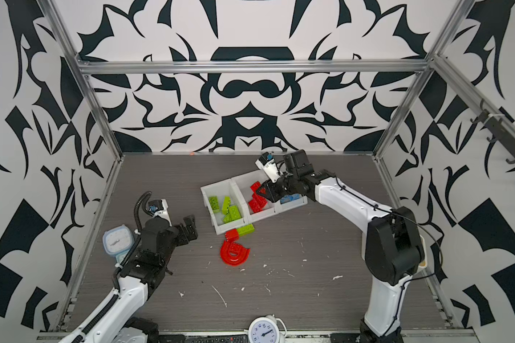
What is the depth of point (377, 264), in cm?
53.8
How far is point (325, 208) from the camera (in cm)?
67.2
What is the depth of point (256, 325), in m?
0.768
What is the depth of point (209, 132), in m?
1.199
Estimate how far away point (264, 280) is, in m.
0.881
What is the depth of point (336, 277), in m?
0.886
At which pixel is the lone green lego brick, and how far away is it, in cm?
(213, 200), 104.4 cm
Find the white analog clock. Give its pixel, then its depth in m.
(266, 334), 0.756 m
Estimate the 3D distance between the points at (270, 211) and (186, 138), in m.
0.508
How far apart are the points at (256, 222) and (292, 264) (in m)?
0.186
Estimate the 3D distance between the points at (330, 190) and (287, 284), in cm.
38.9
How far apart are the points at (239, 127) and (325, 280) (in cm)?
68.6
